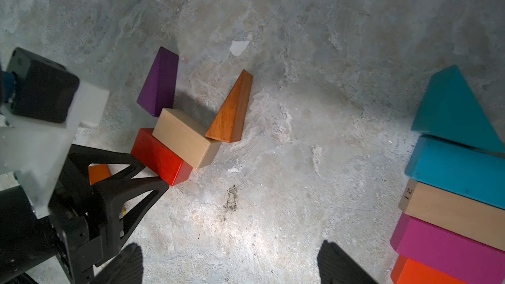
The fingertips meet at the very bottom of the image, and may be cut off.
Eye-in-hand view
What offset, measured in the gripper's frame, separates the fingertips from the brown block @ [225, 130], in centimeters? Positive means right and up and forward.
-0.3, 1.4, 11.8
